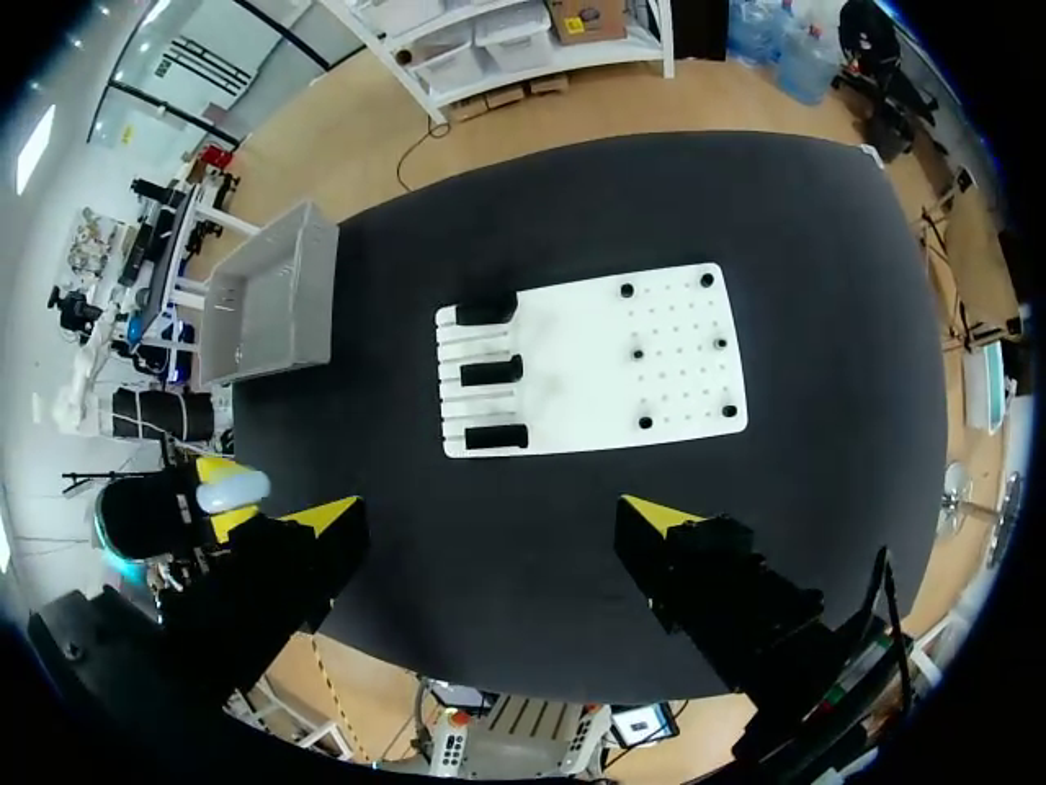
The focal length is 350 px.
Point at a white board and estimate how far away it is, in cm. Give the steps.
Location: (585, 393)
Endpoints: (577, 281), (598, 448)
Size in pixels = sqrt((598 - 577)^2 + (448 - 281)^2) = 168 px
True size ≈ 15.7 cm
Distance = focal length * true size / size in pixels = 350 * 15.7 / 168 = 32.7 cm
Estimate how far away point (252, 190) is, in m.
2.072
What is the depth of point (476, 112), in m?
1.276
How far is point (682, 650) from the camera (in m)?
0.249
